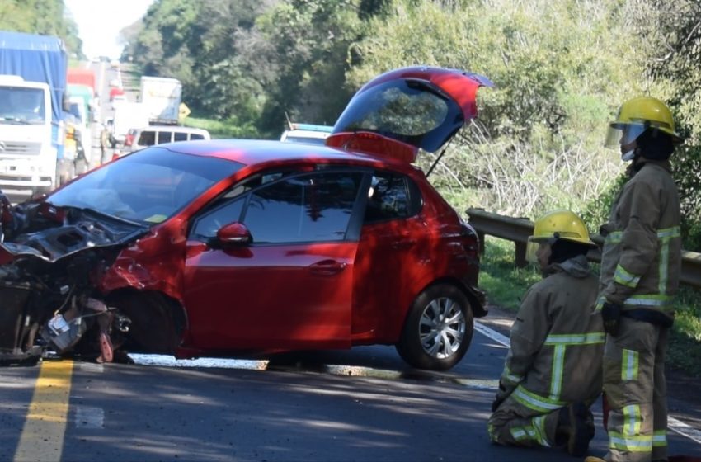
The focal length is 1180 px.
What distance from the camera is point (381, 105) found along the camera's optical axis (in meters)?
10.7

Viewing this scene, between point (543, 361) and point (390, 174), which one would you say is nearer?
point (543, 361)

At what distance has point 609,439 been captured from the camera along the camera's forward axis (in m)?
6.38

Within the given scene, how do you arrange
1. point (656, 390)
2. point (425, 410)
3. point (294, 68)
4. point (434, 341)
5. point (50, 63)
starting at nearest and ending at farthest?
point (656, 390) < point (425, 410) < point (434, 341) < point (50, 63) < point (294, 68)

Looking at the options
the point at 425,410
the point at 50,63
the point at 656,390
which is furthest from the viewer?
the point at 50,63

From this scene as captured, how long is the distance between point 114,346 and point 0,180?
1682 centimetres

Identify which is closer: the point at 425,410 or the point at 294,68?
the point at 425,410

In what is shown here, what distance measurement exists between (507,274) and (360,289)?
7.38 metres

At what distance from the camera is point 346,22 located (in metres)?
44.1

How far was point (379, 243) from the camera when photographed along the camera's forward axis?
9008 mm

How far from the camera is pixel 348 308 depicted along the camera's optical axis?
8672 mm

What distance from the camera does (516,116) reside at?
25.9 meters

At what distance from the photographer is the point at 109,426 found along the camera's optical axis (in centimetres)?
649

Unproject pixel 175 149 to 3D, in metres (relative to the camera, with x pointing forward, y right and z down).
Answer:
(9.38, -1.39, -0.65)

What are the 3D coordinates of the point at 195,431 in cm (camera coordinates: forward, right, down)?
(656, -86, 112)

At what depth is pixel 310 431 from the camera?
681cm

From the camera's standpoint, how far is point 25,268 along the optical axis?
7.71 m

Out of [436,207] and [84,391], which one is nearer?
[84,391]

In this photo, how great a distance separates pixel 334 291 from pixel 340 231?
0.51 m

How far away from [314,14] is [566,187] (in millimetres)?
29492

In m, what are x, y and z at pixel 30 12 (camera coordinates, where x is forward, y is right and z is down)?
(71.50, -19.42, -13.22)

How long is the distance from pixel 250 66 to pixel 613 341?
208 ft

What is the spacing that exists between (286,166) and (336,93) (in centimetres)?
3563
